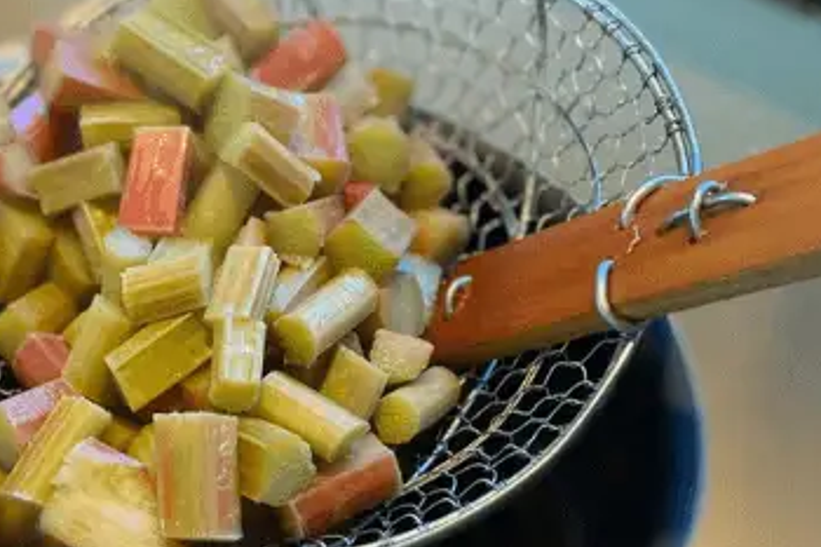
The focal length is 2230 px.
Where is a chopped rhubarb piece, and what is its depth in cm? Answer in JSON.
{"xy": [158, 179], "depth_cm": 49.2}
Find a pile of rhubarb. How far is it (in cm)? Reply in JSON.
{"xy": [195, 275], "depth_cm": 48.5}
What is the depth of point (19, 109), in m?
0.524
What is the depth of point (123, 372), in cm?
48.8
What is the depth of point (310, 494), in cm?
47.7
